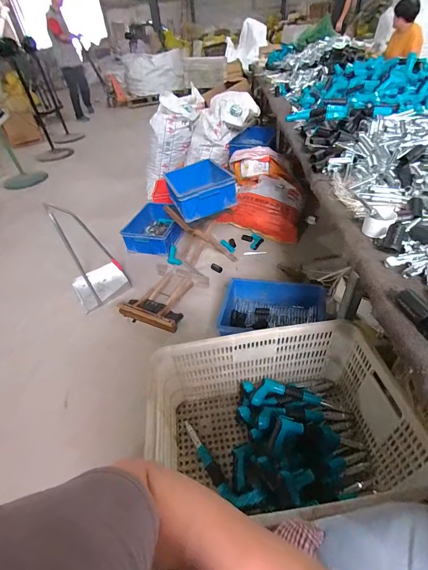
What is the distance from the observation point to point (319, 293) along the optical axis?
1186mm

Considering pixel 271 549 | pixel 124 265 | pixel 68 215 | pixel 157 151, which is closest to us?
pixel 271 549

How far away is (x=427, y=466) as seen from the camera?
59.7 centimetres

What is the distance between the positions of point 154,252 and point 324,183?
39.33 inches

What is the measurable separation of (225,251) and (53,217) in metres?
0.85

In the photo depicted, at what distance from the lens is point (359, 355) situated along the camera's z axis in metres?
0.80

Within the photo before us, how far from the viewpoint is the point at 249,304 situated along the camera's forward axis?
51.16 inches

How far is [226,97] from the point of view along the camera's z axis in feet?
5.84

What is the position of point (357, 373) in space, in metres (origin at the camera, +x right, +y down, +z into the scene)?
(0.421, 0.258, 0.821)

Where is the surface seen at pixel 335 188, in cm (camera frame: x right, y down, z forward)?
(37.7, -30.0, 86.9)

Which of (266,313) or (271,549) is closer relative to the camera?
(271,549)

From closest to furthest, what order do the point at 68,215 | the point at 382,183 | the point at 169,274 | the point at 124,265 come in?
the point at 382,183
the point at 68,215
the point at 169,274
the point at 124,265

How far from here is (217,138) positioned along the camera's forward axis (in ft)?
6.30

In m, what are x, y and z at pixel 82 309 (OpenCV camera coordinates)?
(-0.632, 0.118, 1.353)

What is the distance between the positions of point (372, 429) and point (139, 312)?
96.7cm

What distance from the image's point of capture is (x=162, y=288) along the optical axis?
1.43 metres

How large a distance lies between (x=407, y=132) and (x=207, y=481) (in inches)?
48.71

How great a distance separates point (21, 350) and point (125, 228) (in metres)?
0.85

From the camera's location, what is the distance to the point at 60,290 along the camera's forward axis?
4.984 feet

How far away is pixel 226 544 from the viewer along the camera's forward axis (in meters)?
0.25

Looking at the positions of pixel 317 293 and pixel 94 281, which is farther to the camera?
pixel 94 281

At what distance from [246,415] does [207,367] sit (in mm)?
183

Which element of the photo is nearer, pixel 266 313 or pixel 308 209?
pixel 266 313
